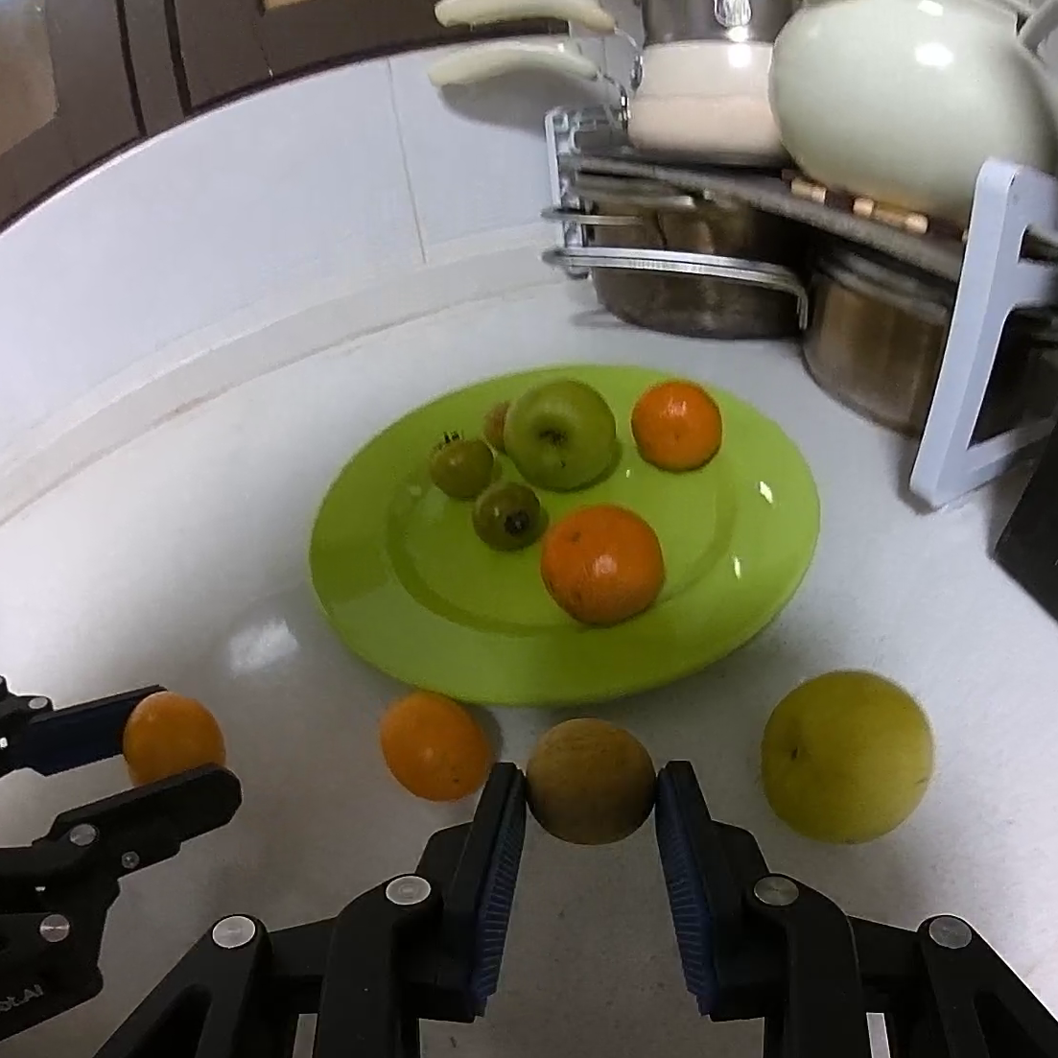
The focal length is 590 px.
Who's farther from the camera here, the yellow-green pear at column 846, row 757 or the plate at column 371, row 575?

the plate

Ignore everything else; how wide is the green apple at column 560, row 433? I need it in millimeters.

51 mm

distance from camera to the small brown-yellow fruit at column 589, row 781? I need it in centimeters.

11.5 cm

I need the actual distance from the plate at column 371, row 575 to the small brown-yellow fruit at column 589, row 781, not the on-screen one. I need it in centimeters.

15.6 cm

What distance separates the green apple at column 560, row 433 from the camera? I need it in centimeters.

24.0 cm

